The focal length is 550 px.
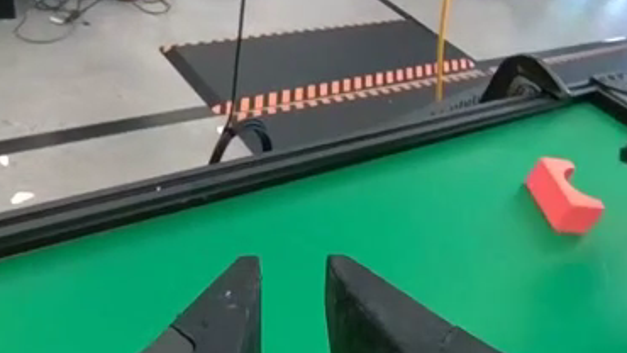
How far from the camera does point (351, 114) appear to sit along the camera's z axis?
2.188m

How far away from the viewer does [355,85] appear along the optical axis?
2374mm

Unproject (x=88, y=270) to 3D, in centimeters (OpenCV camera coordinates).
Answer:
(-14.1, 5.9, 32.6)

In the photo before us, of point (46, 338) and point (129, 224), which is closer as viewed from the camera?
point (46, 338)

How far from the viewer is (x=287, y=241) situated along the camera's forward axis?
38.9 centimetres

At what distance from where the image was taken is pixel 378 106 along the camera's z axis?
2283 mm

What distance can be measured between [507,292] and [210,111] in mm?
1700

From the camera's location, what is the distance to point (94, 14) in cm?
232.8

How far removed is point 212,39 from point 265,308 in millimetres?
2215

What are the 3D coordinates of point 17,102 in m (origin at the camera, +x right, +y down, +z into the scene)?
(-1.007, -0.253, 1.755)

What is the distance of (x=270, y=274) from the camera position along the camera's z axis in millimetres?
364

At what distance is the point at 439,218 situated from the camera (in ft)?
1.488

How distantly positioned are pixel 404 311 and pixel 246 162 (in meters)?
0.342

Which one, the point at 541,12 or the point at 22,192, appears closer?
the point at 22,192

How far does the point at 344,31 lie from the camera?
2759 millimetres

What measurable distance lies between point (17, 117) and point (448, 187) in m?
1.637

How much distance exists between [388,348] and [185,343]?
26mm

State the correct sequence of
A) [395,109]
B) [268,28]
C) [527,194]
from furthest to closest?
1. [268,28]
2. [395,109]
3. [527,194]

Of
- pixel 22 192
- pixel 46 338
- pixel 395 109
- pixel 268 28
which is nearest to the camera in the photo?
pixel 46 338

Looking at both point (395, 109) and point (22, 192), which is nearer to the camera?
point (22, 192)

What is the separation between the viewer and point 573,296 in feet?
1.393

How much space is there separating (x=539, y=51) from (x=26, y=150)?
2650mm

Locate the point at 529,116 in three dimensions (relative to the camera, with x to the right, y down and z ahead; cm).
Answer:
(22.8, -6.4, 62.3)
